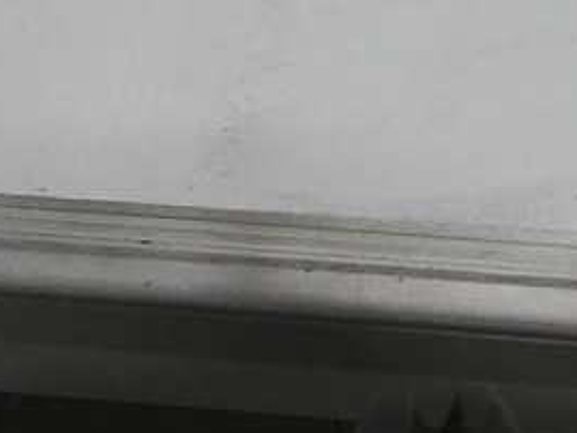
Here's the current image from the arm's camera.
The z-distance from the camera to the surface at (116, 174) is 23 cm.
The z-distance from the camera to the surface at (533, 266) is 20 cm.
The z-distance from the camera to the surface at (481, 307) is 20 cm.
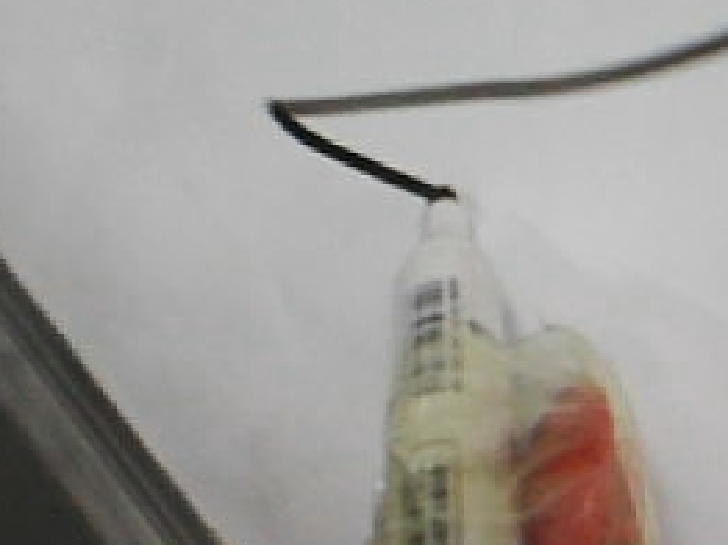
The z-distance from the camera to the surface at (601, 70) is 18 cm.
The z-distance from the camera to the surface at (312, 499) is 21 cm.
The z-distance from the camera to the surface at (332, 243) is 21 cm.
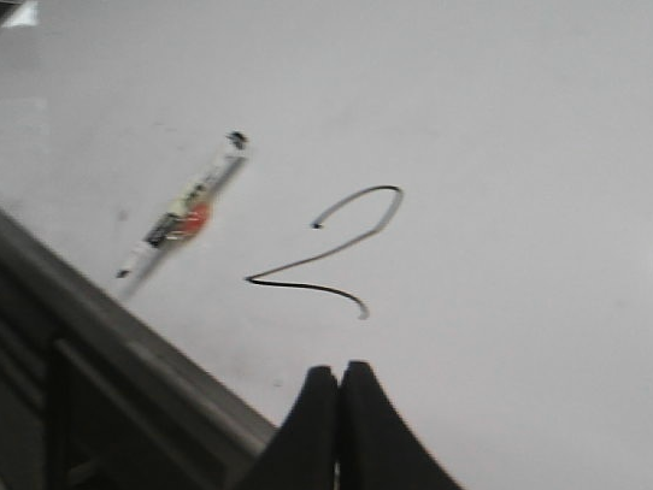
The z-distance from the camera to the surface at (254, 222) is 43 cm.
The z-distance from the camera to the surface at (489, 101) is 39 cm.
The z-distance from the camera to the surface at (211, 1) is 62 cm.
